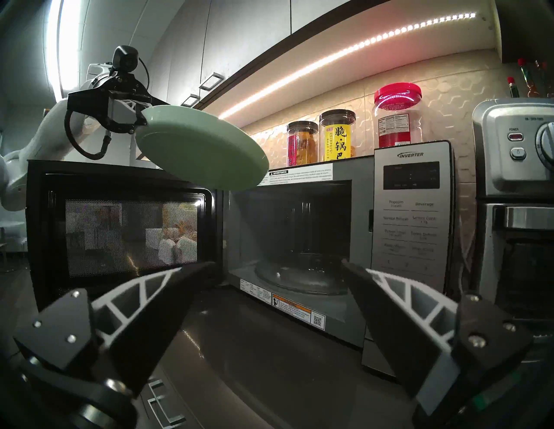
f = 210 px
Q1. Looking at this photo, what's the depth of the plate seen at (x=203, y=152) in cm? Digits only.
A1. 24.7

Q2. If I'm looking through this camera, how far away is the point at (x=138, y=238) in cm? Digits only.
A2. 43.1

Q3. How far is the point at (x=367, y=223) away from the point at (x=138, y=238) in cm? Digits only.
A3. 45.2

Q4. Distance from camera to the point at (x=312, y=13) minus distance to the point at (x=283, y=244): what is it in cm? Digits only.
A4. -35.9

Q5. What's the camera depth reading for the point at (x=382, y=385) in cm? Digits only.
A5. 23.0

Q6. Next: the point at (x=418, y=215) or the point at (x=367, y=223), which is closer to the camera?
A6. point at (x=418, y=215)

